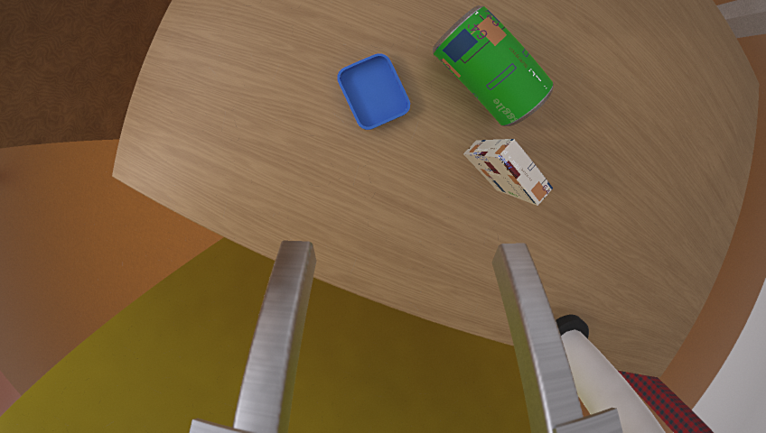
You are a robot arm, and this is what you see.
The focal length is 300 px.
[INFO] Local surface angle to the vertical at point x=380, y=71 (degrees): 90°
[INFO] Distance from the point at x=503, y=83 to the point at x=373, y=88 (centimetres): 13.3 centimetres
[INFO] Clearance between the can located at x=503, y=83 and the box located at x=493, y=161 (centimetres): 2.3 centimetres
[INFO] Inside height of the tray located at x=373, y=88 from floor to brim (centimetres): 0.9 centimetres
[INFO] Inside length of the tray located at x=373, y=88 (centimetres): 6.6 centimetres
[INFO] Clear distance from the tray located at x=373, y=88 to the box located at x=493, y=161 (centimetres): 7.6 centimetres
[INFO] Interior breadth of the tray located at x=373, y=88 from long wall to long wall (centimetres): 5.3 centimetres
